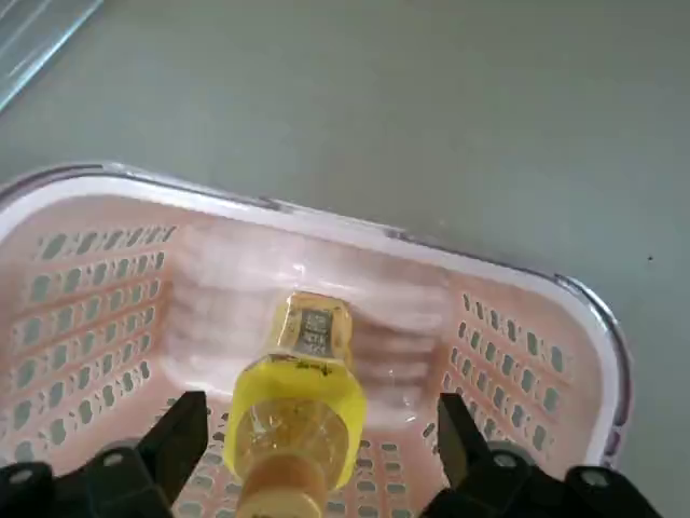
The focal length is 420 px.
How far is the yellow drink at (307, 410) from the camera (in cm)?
18.1
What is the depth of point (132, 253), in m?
0.27
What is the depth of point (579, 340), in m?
0.19
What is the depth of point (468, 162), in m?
0.34
